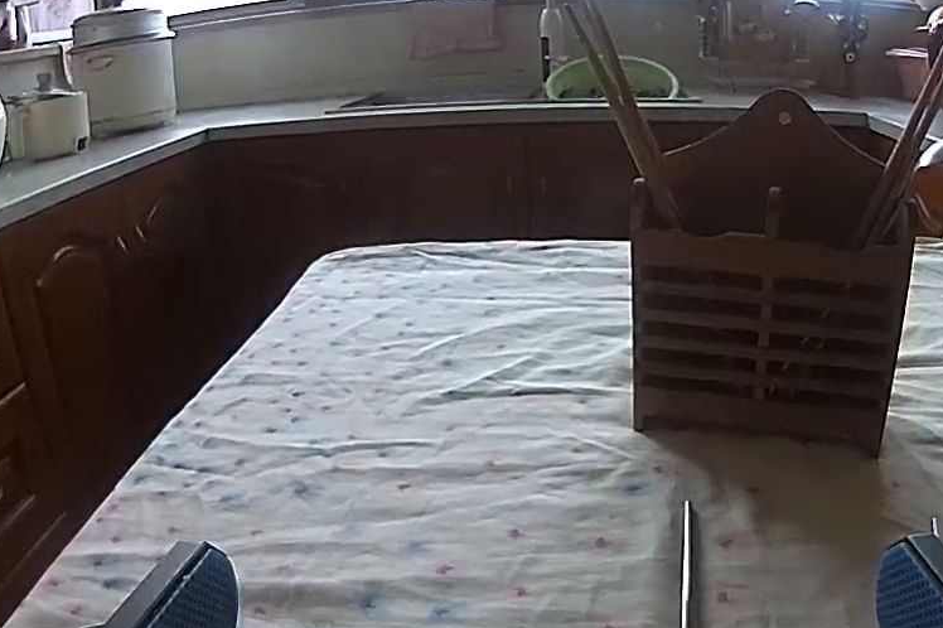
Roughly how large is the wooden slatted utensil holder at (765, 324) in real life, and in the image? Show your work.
Real size ≈ 19.1 cm
Edge pixels: (750, 431), (787, 91)
Size in pixels = √((787 - 750)² + (431 - 91)²) = 342 px
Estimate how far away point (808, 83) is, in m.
1.839
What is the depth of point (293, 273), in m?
1.665
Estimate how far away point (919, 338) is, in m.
0.535
